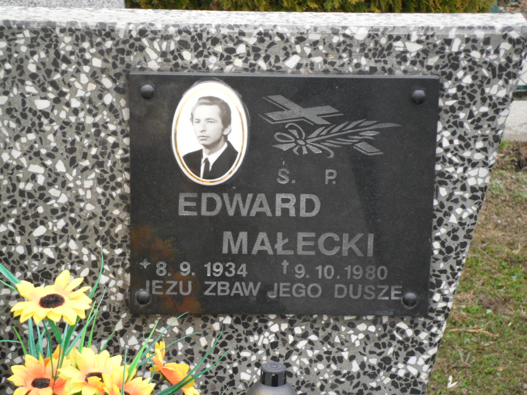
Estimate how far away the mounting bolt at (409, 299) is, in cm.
238.1
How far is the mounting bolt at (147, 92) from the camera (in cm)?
228.8
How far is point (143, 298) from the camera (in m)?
2.361
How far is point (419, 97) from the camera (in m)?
2.298
